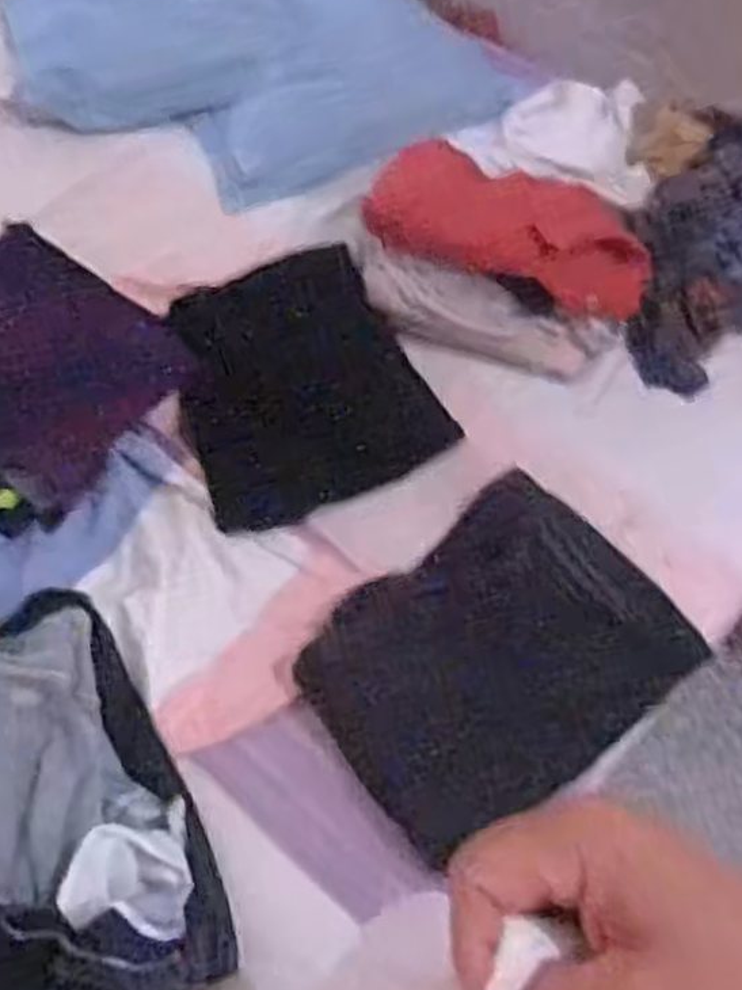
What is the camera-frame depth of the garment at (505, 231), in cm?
111.4
